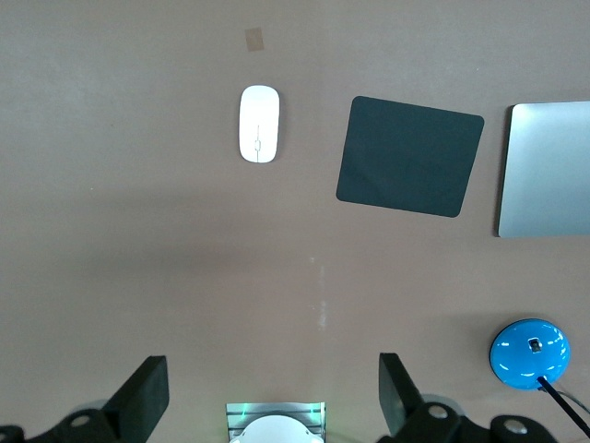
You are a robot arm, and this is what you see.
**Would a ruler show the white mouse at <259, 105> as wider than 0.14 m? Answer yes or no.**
No.

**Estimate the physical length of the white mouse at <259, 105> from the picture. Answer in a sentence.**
The longest side of the white mouse at <259, 105> is approximately 0.112 m.

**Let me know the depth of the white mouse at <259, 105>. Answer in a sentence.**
The distance between the camera and the white mouse at <259, 105> comes out to 0.527 m.

